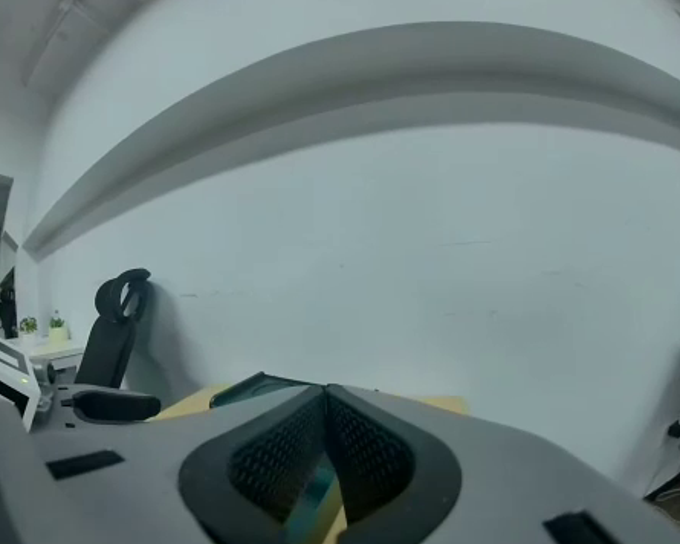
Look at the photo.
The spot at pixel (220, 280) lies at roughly 566mm from the camera.
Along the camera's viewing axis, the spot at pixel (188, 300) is 591mm out.
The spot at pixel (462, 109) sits 448mm from the camera.
